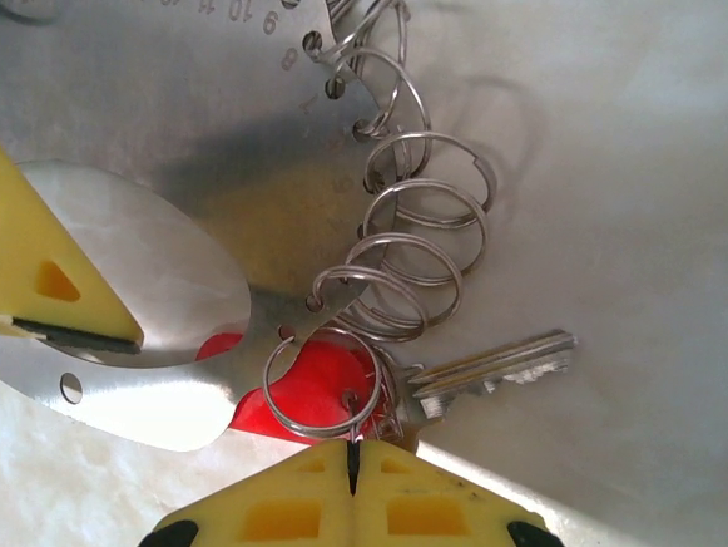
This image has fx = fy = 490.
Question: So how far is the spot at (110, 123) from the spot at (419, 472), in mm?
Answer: 108 millimeters.

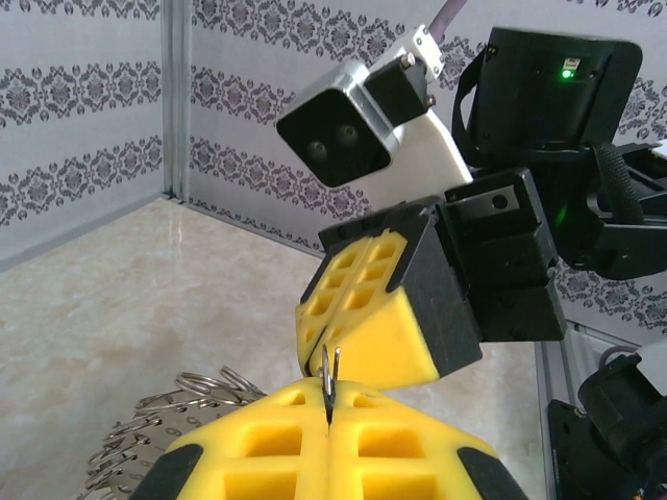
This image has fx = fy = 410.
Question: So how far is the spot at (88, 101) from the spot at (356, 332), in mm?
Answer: 674 millimeters.

